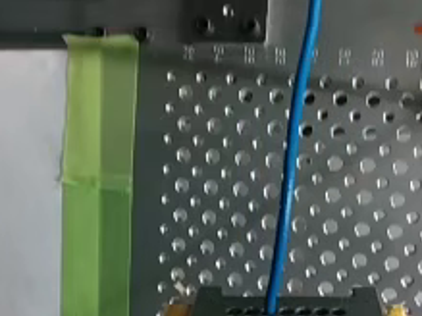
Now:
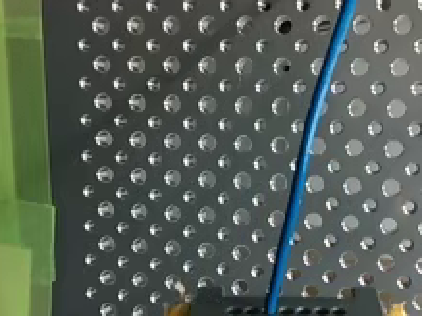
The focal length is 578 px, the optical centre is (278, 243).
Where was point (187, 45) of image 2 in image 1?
[251, 204]
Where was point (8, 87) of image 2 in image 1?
[99, 228]
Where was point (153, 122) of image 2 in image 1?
[218, 263]
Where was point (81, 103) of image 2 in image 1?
[160, 244]
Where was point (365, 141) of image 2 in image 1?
[395, 290]
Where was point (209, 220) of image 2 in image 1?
out of view
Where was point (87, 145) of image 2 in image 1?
[162, 278]
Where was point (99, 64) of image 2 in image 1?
[177, 215]
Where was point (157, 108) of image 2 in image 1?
[223, 253]
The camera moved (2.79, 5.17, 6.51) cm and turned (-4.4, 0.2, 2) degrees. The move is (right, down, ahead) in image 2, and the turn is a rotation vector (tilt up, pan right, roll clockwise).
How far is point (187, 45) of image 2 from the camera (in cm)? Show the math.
Match in image 1: (251, 204)
Lens distortion: small
With the camera's turn undone = (251, 204) rotated by (4.4, -0.2, -2) degrees = (247, 160)
Disparity in y = 160 − 45 = 115 px
Pixels from centre = 160 − 243 = -83 px
Depth = (focal length × move down − pixels from centre × move ahead) / disparity = (578 × 5.17 − (-83) × 6.51) / 115 = (2988.26 − (-540.33)) / 115 = 3528.59 / 115 = 30.7 cm
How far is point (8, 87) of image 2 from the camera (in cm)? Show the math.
Match in image 1: (99, 228)
Lens distortion: small
With the camera's turn undone = (99, 228) rotated by (4.4, -0.2, -2) degrees = (95, 190)
Disparity in y = 190 − 87 = 103 px
Pixels from centre = 190 − 243 = -53 px
Depth = (focal length × move down − pixels from centre × move ahead) / disparity = (578 × 5.17 − (-53) × 6.51) / 103 = (2988.26 − (-345.03)) / 103 = 3333.29 / 103 = 32.4 cm
